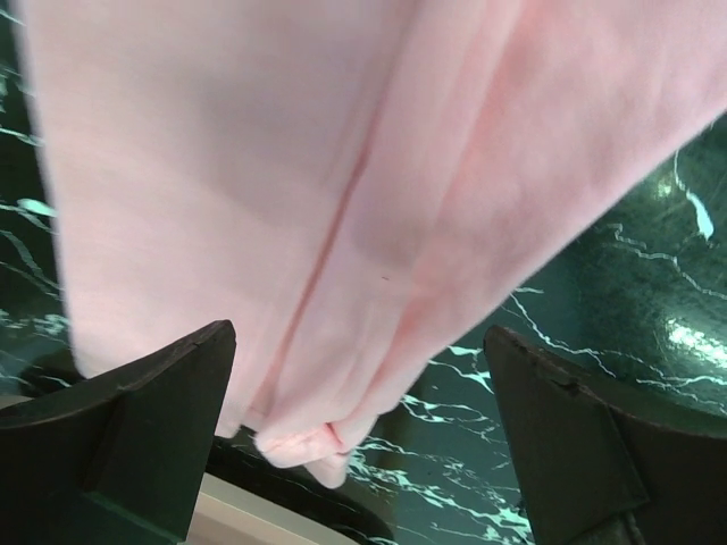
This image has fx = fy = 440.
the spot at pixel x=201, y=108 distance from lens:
0.157 meters
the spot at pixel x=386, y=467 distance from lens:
0.299 meters
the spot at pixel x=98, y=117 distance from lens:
0.171 meters
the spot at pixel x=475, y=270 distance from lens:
0.165 meters
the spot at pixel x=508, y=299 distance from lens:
0.178 meters
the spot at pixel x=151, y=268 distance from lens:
0.223 meters
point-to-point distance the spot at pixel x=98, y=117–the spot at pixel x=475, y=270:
0.157 meters
